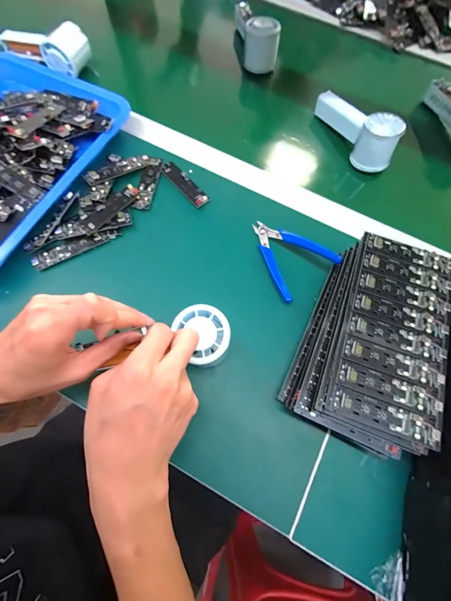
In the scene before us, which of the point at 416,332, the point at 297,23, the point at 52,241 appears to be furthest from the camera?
the point at 297,23

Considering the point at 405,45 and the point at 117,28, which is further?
the point at 117,28

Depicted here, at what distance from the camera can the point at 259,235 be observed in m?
0.384

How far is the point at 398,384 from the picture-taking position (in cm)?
26.6

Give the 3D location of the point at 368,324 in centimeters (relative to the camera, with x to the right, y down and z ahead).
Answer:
(13.9, 2.3, 28.3)

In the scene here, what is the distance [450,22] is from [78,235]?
777mm

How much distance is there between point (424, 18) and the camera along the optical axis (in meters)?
0.553

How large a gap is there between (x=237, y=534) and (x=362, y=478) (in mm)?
655

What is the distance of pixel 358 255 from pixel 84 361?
0.295 metres

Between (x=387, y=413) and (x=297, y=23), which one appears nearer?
(x=387, y=413)

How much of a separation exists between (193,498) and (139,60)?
1469 mm

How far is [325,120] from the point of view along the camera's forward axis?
47.0cm

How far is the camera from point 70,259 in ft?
1.196

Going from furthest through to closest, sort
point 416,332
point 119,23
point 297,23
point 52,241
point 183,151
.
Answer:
point 119,23, point 297,23, point 183,151, point 52,241, point 416,332

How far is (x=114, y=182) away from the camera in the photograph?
0.398 m

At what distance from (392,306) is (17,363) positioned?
1.092 ft

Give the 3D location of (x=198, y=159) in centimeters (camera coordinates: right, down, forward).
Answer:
(-4.4, -22.7, 46.7)

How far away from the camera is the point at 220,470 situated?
11.44 inches

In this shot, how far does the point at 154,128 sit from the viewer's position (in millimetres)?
469

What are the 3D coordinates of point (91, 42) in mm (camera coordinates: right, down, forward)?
(-479, -924, 1043)

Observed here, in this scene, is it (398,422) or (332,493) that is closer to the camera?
(398,422)

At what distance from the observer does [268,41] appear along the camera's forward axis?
472 millimetres

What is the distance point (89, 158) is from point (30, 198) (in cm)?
9.1
